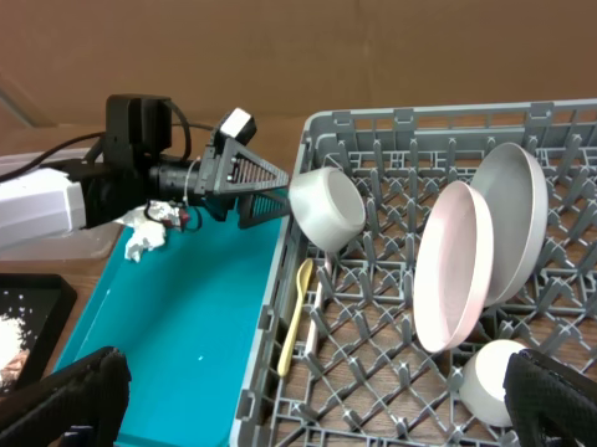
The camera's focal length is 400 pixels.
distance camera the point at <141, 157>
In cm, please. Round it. 44
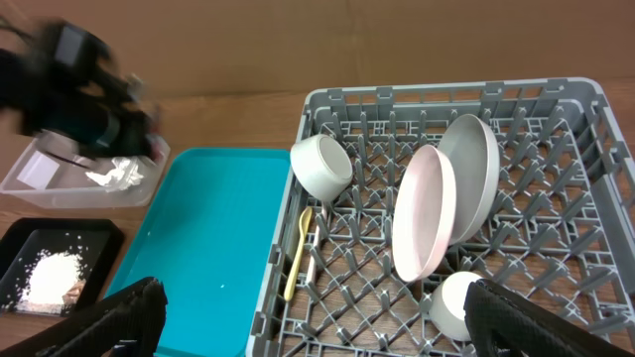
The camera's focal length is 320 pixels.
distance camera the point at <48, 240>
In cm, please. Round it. 70
